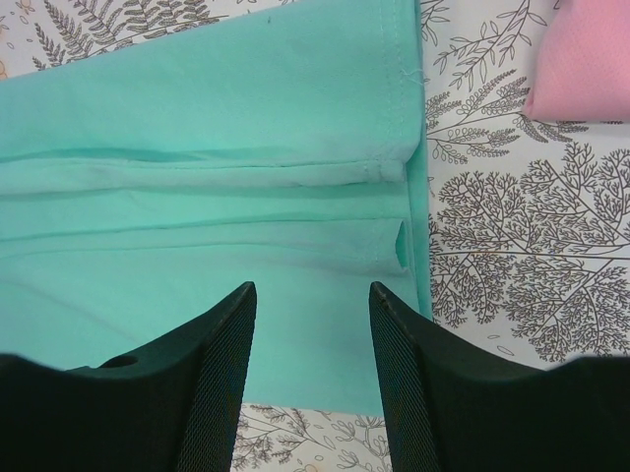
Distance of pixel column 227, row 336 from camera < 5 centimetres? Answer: nope
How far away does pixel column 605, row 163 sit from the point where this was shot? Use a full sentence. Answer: From where the picture was taken, pixel column 605, row 163 is about 16.6 centimetres away.
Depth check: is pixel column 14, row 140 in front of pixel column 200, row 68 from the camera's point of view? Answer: nope
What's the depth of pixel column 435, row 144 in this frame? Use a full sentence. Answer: The estimated depth of pixel column 435, row 144 from the camera is 18.7 centimetres.
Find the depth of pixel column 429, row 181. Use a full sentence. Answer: The scene depth at pixel column 429, row 181 is 19.3 centimetres.
